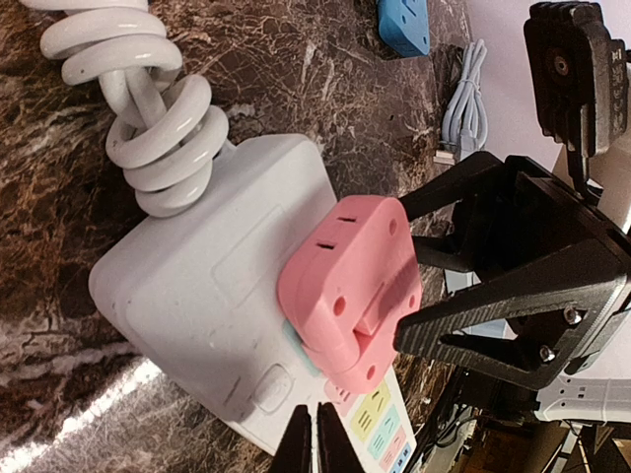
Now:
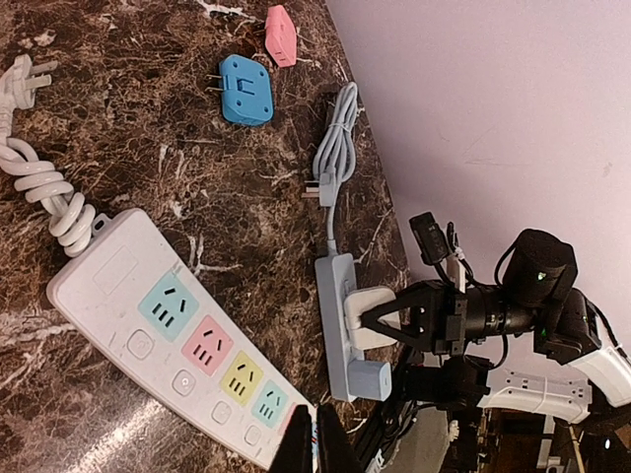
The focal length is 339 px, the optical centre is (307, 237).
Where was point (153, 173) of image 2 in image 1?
[293, 82]
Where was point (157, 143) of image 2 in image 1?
[303, 37]
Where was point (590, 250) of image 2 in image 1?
out of view
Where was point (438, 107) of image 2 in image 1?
hidden
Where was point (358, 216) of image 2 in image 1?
hidden
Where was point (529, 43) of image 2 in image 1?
out of view
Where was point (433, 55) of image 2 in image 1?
hidden
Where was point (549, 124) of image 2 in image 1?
out of view
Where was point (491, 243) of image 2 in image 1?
hidden
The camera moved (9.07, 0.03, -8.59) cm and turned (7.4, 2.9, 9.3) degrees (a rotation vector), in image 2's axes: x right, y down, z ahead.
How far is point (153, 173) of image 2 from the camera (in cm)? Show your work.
Same point in image 1: (293, 82)
Lens distortion: too large to triangulate
Depth by eye ≈ 22.7 cm
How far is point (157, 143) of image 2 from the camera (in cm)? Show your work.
Same point in image 1: (303, 37)
Lens distortion: too large to triangulate
Depth by eye ≈ 23.1 cm
